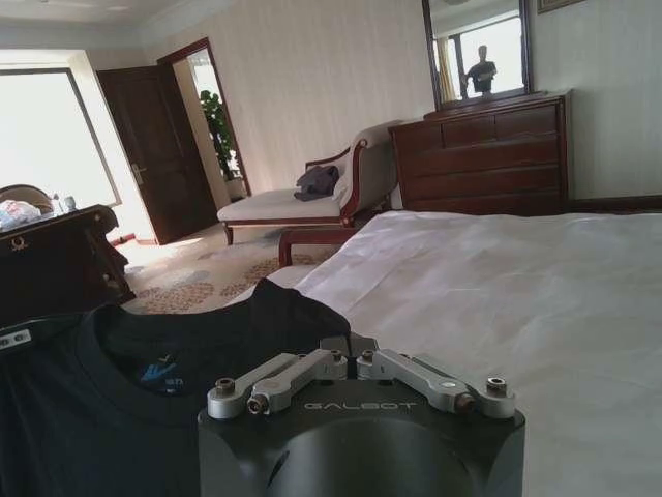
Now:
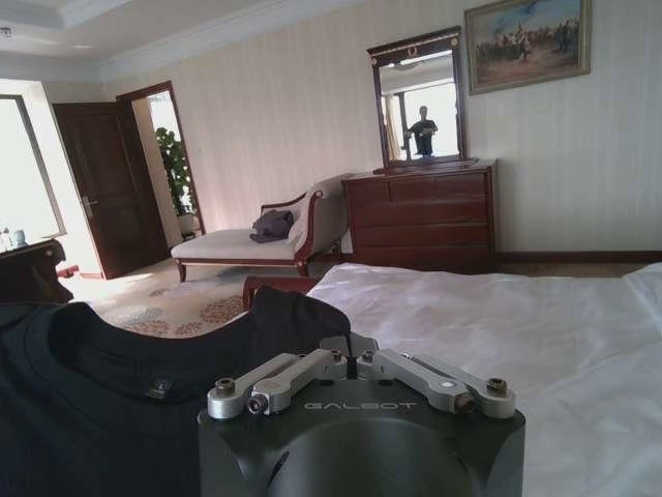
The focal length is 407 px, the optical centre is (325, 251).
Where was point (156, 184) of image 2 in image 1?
[202, 149]
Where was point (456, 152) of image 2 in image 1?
[521, 86]
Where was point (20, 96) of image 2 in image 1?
[68, 69]
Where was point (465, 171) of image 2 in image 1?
[532, 104]
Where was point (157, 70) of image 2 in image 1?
[194, 27]
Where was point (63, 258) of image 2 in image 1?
[116, 224]
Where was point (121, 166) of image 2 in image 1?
[167, 131]
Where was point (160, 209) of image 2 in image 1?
[207, 174]
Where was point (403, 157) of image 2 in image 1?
[459, 99]
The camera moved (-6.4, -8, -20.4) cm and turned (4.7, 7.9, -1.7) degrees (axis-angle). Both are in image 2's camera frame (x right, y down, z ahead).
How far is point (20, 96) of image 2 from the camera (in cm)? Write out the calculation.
In image 1: (68, 69)
Lens distortion: small
Without the rotation = (68, 69) rotated by (-4.7, -7.9, 1.7) degrees = (-1, 83)
Shift in x = -1 − 20 = -21 px
Pixels from centre = -1 − 325 = -326 px
Depth = (focal length × move right − pixels from centre × move ahead) ÷ shift = (407 × (-6.4) − (-326) × (-20.4)) ÷ (-21) = (-2604.8 − 6650.4) ÷ (-21) = -9255.2 ÷ (-21) = 440.7 cm
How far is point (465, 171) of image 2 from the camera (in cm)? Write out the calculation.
In image 1: (532, 104)
Lens distortion: small
Without the rotation = (532, 104) rotated by (-4.7, -7.9, 1.7) degrees = (465, 153)
Shift in y = 153 − 171 = -18 px
Pixels from centre = 153 − 251 = -98 px
Depth = (focal length × move down − pixels from centre × move ahead) ÷ shift = (407 × (-8) − (-98) × (-20.4)) ÷ (-18) = (-3256 − 1999.2) ÷ (-18) = -5255.2 ÷ (-18) = 292.0 cm
